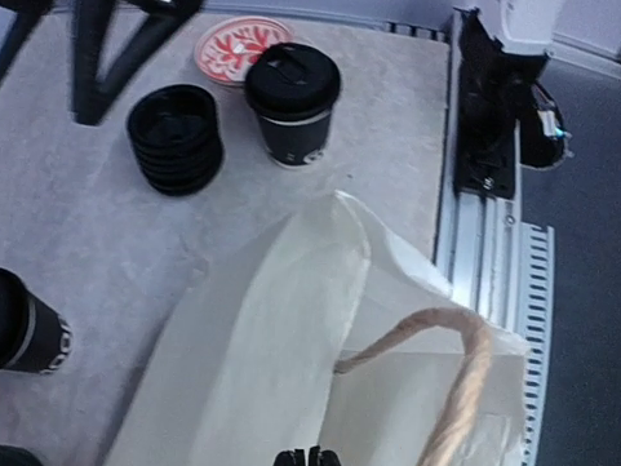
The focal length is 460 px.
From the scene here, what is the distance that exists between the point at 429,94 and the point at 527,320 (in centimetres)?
28.8

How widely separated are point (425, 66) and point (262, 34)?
209mm

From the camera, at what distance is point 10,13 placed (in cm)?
63.1

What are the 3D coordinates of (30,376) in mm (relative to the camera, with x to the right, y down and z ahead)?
(-289, 147, 394)

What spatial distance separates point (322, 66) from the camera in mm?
390

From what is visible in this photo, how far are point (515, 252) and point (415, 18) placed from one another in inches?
15.78

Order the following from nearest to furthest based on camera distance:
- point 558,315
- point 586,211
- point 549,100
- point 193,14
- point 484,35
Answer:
point 193,14 → point 484,35 → point 558,315 → point 586,211 → point 549,100

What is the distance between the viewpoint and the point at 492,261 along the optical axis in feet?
1.425

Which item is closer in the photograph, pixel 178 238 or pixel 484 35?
pixel 484 35

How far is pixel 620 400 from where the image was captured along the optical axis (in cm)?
36.7

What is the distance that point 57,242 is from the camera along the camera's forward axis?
0.457 m

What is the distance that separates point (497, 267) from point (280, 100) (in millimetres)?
264

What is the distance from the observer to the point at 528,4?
30.6cm

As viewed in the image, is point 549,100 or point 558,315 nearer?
point 558,315

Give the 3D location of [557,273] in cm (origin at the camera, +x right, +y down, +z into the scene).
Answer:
(25.6, 4.0, 42.7)

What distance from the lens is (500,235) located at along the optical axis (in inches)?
17.52

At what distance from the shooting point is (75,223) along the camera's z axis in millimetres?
466

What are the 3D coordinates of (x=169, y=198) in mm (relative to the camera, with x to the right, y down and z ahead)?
(-151, -38, 476)

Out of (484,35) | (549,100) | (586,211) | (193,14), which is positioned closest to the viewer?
(193,14)

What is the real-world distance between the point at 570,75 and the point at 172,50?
0.552 metres

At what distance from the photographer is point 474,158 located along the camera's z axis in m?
0.470

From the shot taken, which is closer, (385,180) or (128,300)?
(128,300)
